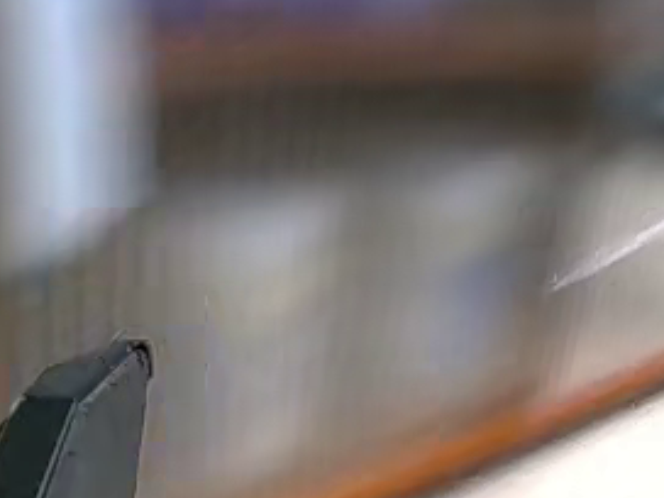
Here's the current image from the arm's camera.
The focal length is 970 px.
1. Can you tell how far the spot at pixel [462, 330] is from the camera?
30.4 centimeters
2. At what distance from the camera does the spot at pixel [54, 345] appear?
20.7 centimeters
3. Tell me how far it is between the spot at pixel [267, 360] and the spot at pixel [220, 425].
2.1 centimeters
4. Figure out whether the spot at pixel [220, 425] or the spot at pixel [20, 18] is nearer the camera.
The spot at pixel [20, 18]
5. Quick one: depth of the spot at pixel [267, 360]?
25.7 centimeters
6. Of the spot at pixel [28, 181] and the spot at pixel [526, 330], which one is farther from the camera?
The spot at pixel [526, 330]
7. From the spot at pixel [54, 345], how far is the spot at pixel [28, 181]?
4.3 centimeters
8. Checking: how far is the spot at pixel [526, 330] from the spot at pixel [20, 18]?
20.8 centimeters
